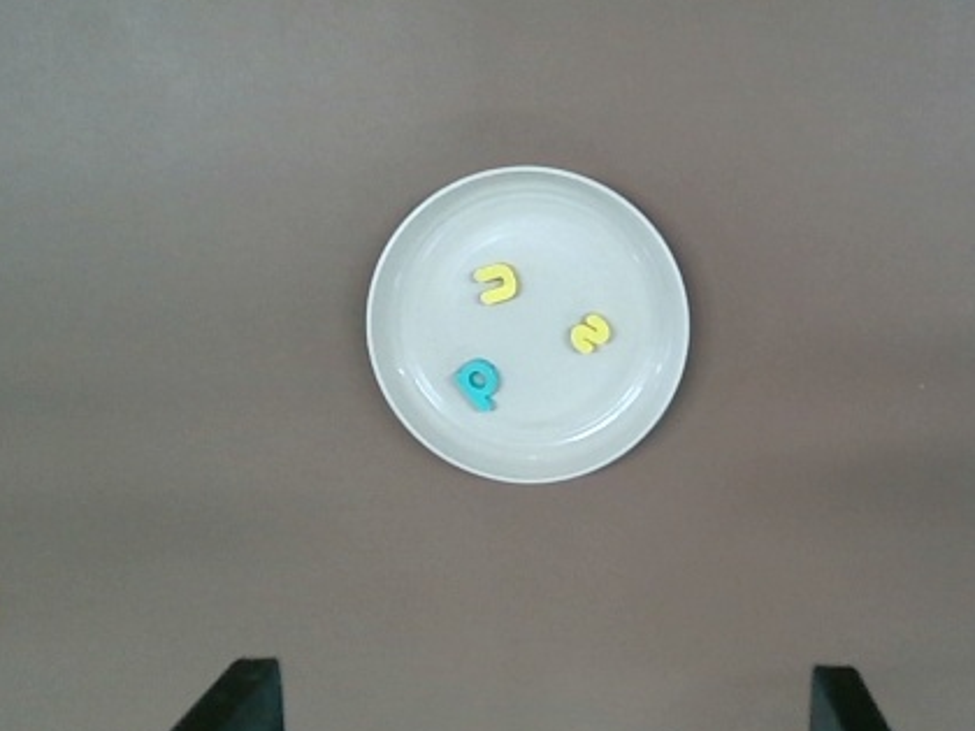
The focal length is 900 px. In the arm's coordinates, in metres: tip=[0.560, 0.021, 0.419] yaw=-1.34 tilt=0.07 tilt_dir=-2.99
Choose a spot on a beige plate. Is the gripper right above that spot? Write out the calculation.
Beige plate: pixel (539, 216)
Where the gripper would land: (593, 331)
Error right in the image ≈ -0.032 m
Error up in the image ≈ 0.072 m
Image right, in the arm's axes = (cos(yaw), sin(yaw)) = (cos(-1.34), sin(-1.34)) = (0.229, -0.973)
Image up, in the arm's axes = (-sin(yaw), cos(yaw)) = (0.973, 0.229)
Move = error right · image right + error up · image up = -0.032 · (0.229, -0.973) + 0.072 · (0.973, 0.229) = (0.063, 0.048) m
New position = tip + move = (0.560, 0.021) + (0.063, 0.048) = (0.623, 0.069) m
Distance to move = √(0.063² + 0.048²) = 0.079 m
Lined up (within 0.02 m)? 0.079 ≥ 0.02, so no
